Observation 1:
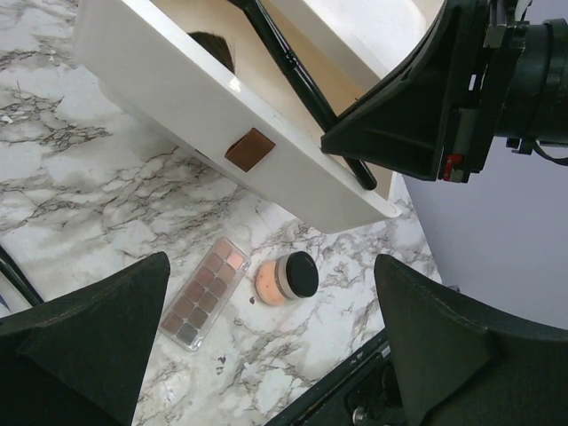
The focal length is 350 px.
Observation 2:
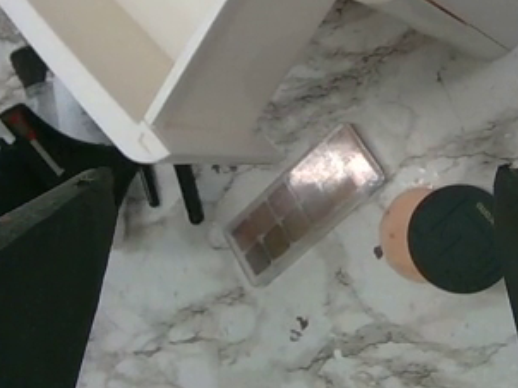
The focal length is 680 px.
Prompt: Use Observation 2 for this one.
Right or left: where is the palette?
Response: Right

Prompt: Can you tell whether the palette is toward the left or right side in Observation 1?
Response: Left

